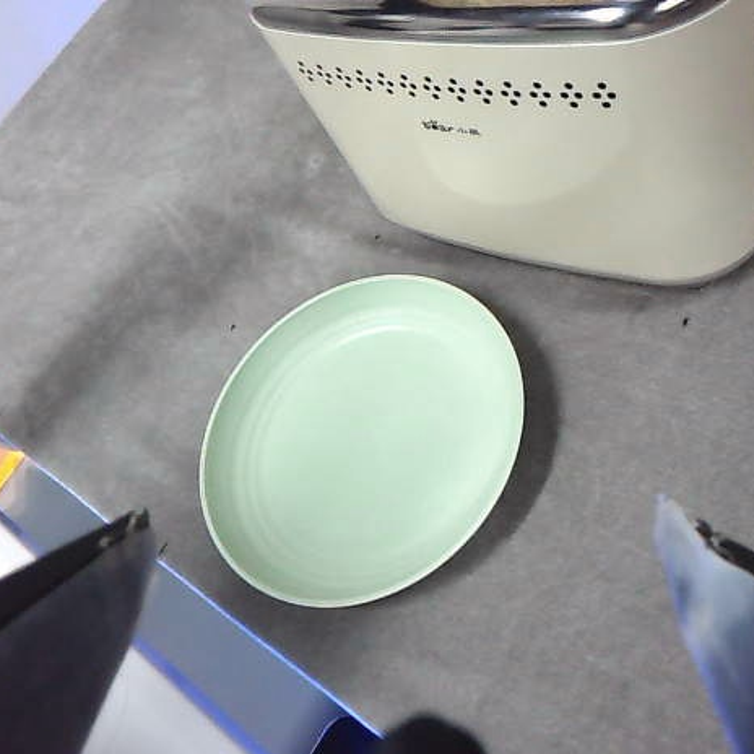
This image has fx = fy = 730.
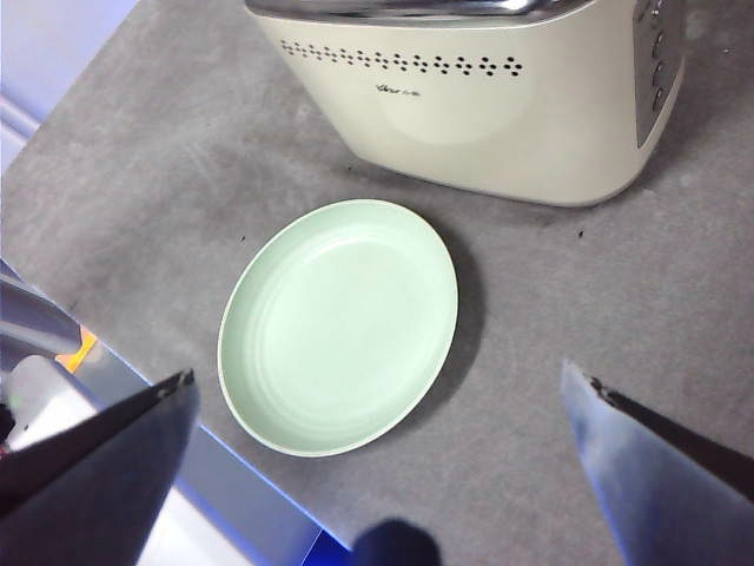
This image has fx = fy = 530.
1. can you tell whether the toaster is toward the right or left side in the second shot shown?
right
